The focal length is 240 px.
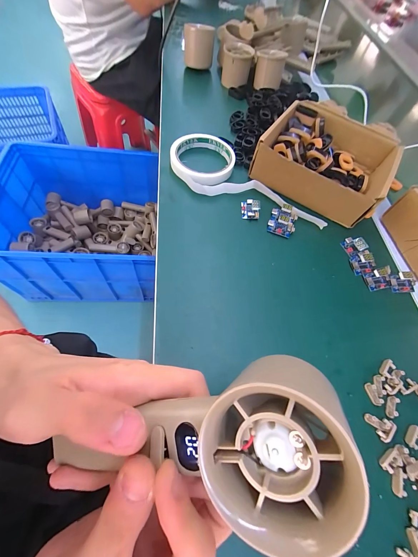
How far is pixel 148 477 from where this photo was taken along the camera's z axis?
0.345ft

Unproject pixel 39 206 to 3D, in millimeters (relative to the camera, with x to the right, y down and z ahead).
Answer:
(-662, -283, 931)

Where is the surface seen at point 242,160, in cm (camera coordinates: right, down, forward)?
(5.0, -17.7, 35.6)

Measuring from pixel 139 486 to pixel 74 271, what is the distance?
2.551 feet

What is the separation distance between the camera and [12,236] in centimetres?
82.7

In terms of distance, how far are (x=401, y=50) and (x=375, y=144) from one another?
120.8 centimetres

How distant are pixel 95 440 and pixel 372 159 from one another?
18.61 inches

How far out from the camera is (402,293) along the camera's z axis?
28.4 centimetres

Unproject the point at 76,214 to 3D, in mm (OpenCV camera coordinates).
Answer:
(-524, -252, 938)

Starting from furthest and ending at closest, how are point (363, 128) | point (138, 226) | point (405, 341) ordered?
1. point (138, 226)
2. point (363, 128)
3. point (405, 341)

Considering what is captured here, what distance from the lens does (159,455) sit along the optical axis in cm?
11.1

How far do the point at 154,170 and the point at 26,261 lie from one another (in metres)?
0.545

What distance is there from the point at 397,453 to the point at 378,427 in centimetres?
2.1

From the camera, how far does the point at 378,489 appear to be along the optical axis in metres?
0.191

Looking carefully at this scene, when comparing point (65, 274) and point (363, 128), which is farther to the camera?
point (65, 274)

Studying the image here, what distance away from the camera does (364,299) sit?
27.5 cm

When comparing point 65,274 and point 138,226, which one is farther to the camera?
point 138,226

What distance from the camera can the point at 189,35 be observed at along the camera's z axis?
0.427 meters

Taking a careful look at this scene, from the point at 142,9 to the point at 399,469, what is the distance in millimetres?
1060

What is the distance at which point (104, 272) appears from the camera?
30.89 inches

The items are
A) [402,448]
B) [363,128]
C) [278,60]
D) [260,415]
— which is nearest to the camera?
[260,415]

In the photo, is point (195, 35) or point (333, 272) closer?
point (333, 272)

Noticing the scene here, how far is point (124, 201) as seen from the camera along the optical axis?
1.051m
